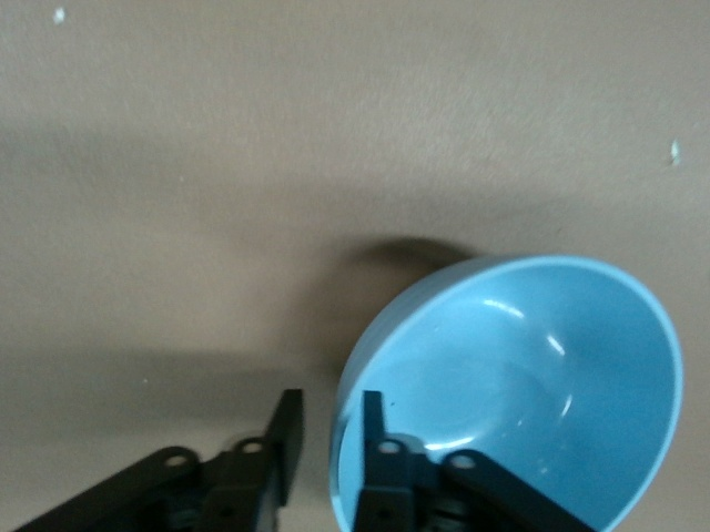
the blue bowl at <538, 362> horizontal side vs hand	right
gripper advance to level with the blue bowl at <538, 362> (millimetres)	23
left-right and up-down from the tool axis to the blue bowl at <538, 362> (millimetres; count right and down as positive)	(88, -20)
